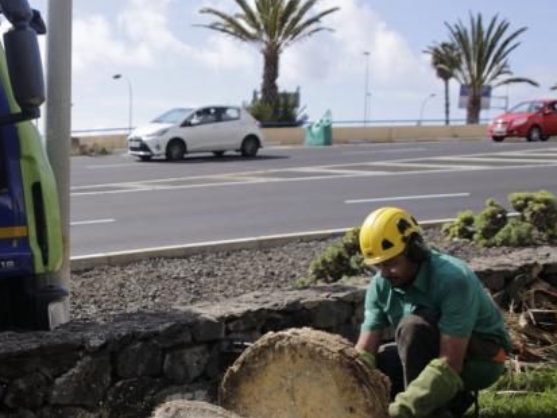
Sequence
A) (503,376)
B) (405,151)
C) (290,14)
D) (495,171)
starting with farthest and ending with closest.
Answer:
1. (290,14)
2. (405,151)
3. (495,171)
4. (503,376)

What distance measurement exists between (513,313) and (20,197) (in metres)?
3.86

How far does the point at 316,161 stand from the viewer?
25.0m

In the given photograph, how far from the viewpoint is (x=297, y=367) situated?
14.1ft

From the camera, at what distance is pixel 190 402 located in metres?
3.97

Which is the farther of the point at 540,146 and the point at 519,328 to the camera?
the point at 540,146

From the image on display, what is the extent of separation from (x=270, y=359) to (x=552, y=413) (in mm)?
1727

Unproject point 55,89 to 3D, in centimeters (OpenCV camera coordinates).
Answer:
(-152, -82, 600)

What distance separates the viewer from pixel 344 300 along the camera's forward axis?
19.3ft

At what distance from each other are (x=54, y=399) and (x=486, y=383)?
2268 mm

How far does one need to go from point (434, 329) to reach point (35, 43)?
255cm

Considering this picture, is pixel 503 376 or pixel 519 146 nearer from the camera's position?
pixel 503 376

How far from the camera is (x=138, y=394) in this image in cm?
478

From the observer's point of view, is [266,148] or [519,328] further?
[266,148]

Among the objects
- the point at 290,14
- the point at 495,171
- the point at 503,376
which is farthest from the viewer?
the point at 290,14

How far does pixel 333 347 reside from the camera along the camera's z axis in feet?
13.9

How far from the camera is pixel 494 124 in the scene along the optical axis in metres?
38.0

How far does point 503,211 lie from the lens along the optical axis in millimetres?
9780

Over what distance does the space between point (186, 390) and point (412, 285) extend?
4.46ft

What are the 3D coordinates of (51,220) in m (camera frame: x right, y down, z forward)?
(-1.28, 0.06, 4.91)

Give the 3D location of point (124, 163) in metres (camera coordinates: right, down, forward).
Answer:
(-4.37, -1.30, 25.07)

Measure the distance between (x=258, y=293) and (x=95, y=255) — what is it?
13.9 feet

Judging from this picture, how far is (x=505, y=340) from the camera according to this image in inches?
197
